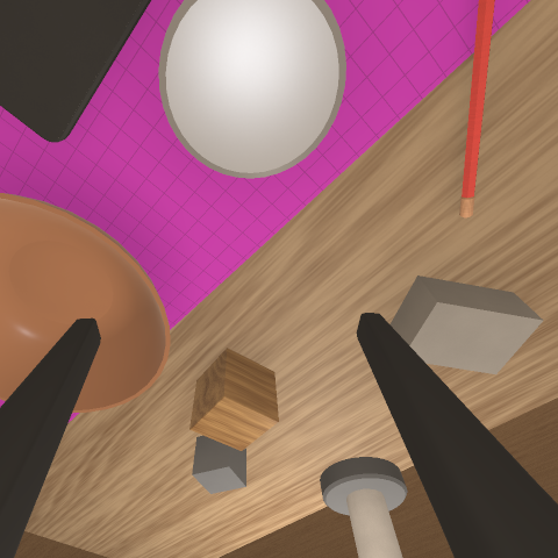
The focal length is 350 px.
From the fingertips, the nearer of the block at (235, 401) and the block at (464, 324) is the block at (235, 401).
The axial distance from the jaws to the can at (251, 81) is 9.5cm.
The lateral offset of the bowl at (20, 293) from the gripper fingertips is 15.6cm to the left.
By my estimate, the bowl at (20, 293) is 26.8cm from the camera.
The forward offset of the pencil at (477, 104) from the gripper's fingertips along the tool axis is 11.7cm.
